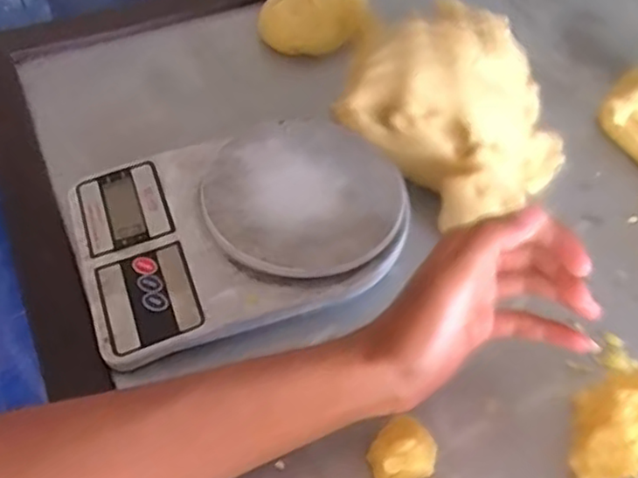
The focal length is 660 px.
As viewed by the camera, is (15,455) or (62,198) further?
(62,198)

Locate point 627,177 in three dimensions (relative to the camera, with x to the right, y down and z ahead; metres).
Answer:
(0.248, -0.049, 0.529)

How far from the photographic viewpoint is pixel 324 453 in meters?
0.38

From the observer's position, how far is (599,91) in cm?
57.5

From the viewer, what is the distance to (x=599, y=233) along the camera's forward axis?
0.49 meters

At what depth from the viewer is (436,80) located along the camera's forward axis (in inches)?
17.22

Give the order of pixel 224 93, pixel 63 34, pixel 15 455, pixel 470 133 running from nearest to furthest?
pixel 15 455 < pixel 470 133 < pixel 224 93 < pixel 63 34

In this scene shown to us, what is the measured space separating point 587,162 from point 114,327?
1.257 feet

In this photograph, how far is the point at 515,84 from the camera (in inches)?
19.35

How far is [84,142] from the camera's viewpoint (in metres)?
0.51

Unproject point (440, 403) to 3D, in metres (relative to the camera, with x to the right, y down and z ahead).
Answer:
(0.075, 0.101, 0.404)

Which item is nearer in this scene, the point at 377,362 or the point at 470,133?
the point at 377,362

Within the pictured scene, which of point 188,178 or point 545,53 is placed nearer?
point 188,178

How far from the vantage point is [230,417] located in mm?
316

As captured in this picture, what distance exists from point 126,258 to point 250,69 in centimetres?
22.5

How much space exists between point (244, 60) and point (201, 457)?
1.249 feet

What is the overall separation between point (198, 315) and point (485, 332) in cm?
17.2

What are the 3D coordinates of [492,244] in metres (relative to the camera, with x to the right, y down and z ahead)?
(0.079, 0.002, 0.301)

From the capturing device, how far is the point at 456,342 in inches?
14.64

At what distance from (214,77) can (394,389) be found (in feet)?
1.10

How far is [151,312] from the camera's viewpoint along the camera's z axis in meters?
0.41

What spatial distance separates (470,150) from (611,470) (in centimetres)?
23.1

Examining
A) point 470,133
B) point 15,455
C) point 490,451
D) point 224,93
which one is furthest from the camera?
point 224,93
